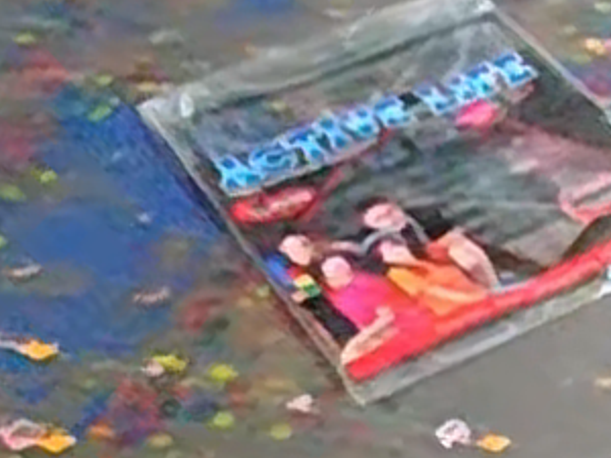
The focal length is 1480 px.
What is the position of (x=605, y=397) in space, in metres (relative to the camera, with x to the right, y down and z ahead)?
(0.135, 0.076, 0.653)

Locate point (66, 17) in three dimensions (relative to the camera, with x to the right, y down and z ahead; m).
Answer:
(-0.144, -0.128, 0.929)

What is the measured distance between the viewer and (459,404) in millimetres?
661

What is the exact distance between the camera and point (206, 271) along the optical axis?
744mm

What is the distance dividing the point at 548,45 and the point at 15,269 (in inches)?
12.93

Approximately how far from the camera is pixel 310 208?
2.568 ft

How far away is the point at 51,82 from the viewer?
35.11 inches

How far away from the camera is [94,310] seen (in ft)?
2.406

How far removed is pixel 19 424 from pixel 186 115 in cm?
23.2

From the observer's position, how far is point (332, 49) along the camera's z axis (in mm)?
869

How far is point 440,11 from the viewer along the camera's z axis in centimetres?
88.3

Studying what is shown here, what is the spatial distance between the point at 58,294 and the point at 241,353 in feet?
0.363

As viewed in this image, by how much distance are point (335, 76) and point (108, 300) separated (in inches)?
8.01

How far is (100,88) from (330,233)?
0.642 ft

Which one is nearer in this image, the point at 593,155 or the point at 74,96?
the point at 593,155

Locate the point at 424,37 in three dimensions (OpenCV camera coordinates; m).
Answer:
(0.070, -0.112, 0.870)

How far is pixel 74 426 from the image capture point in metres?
0.677

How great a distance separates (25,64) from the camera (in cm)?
90.7

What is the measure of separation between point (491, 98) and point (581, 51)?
0.066 metres
